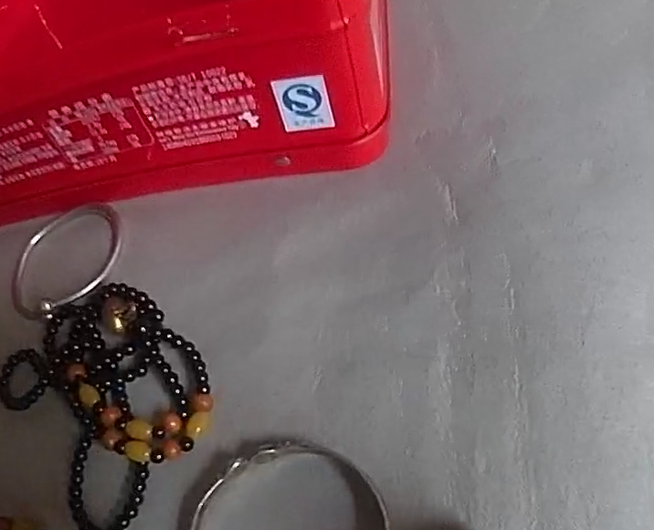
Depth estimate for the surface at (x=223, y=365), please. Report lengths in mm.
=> 152 mm
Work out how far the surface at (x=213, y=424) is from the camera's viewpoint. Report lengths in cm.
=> 14.2 cm
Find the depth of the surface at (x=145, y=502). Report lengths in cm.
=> 13.3 cm
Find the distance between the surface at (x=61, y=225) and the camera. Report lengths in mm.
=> 199 mm
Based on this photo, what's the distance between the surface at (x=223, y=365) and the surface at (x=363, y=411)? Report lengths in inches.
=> 1.7 in
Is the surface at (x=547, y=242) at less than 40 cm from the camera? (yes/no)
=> yes
